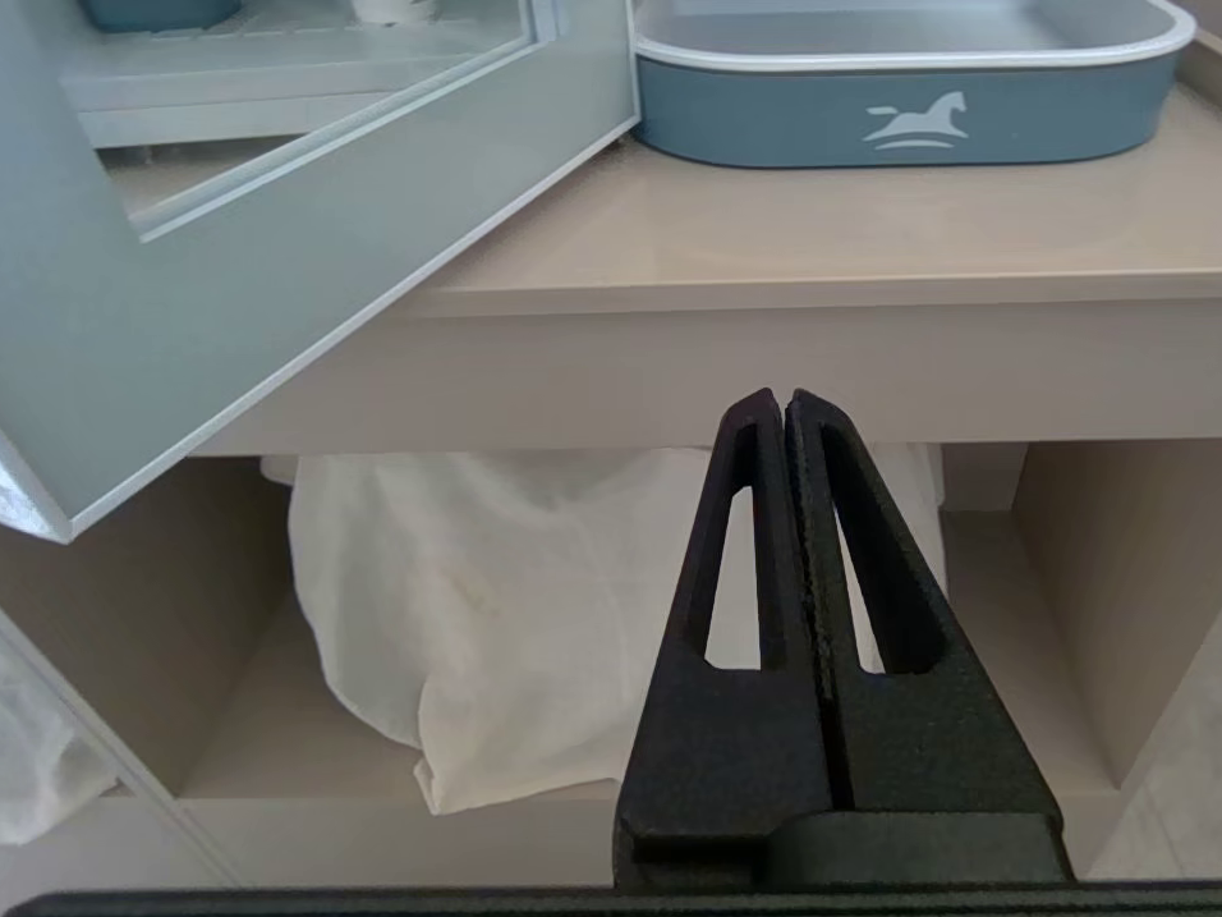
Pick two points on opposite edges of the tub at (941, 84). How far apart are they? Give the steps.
True size ≈ 30.4 cm
Edge pixels: (638, 84), (1174, 84)
Size in the image = 1174 - 638 = 536 px
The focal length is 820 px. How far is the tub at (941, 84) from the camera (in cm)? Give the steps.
Distance = focal length * true size / size in the image = 820 * 30.4 / 536 = 46.5 cm
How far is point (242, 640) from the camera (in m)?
0.812
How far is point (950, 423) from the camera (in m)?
0.428
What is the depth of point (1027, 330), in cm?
38.7
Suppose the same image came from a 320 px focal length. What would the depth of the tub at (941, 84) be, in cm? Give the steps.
Distance = focal length * true size / size in the image = 320 * 30.4 / 536 = 18.1 cm
